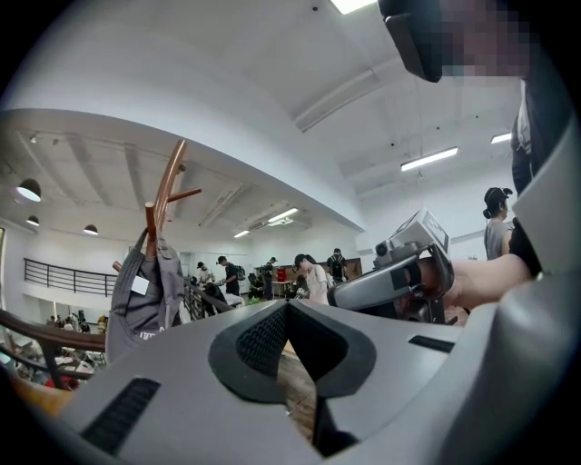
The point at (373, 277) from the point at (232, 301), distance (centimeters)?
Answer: It comes to 273.5 cm.
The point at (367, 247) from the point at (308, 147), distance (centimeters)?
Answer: It comes to 289.1 cm.
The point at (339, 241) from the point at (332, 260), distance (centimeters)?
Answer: It comes to 144.7 cm.
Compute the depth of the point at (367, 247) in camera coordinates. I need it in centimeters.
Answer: Maybe 339.3 cm.
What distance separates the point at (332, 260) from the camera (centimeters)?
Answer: The camera is 299.3 cm from the point at (332, 260).
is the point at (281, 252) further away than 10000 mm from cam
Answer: No
